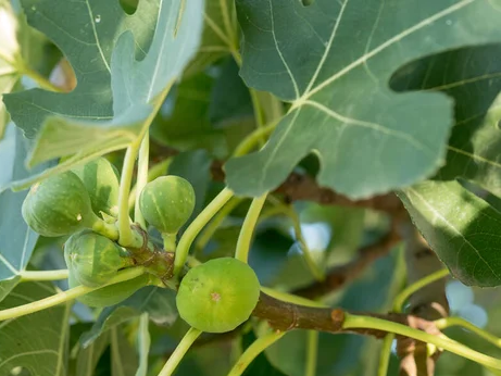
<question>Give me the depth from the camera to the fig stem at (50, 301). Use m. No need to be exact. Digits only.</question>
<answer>0.50</answer>
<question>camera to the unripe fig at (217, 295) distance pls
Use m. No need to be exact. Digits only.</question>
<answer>0.46</answer>
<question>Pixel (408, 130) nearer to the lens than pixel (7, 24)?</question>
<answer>yes</answer>
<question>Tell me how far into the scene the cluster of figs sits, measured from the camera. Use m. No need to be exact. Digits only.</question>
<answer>0.47</answer>
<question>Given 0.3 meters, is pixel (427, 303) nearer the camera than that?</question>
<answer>no</answer>
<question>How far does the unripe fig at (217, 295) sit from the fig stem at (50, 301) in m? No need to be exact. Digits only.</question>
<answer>0.08</answer>
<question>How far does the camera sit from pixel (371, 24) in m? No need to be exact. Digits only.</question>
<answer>0.47</answer>
